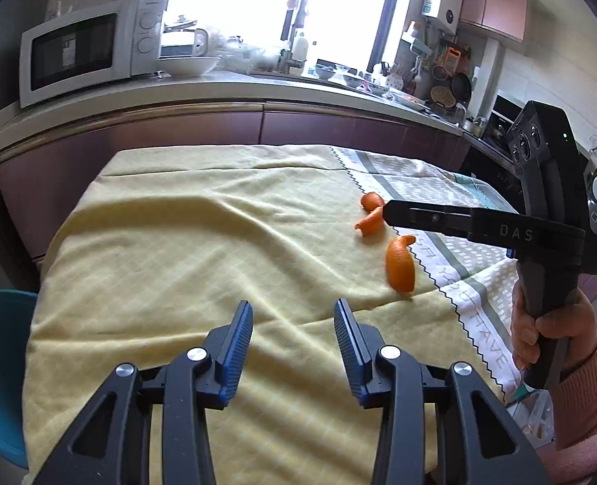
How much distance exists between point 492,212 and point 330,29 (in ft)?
5.175

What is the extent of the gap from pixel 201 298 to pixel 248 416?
8.6 centimetres

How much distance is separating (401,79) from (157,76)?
1.460 m

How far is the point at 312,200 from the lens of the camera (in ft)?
0.956

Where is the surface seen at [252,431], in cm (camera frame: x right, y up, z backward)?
(-2.4, -10.2, -10.6)

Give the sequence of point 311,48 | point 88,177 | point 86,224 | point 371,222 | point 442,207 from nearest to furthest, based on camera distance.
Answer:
point 442,207 → point 86,224 → point 371,222 → point 88,177 → point 311,48

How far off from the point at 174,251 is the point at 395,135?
983 millimetres

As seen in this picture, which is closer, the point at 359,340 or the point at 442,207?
the point at 359,340

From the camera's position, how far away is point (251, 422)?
11.0 centimetres

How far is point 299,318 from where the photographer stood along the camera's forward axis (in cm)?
17.0

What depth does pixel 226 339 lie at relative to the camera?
0.088 m

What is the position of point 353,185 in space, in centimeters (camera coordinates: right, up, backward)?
(7.9, 8.2, -34.8)

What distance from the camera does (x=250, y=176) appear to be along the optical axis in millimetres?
301

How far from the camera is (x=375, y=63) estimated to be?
1.354 meters

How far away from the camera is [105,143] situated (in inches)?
15.07

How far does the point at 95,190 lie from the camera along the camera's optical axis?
0.212m

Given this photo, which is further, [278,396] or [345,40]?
[345,40]

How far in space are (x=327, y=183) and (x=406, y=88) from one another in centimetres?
160.5

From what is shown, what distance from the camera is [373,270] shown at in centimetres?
22.3

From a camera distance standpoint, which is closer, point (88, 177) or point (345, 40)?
point (88, 177)

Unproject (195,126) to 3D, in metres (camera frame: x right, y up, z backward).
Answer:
(-0.233, 0.264, -0.491)

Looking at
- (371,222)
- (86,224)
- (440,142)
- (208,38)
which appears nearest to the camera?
(86,224)

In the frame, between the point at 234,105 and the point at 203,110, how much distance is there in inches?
2.99
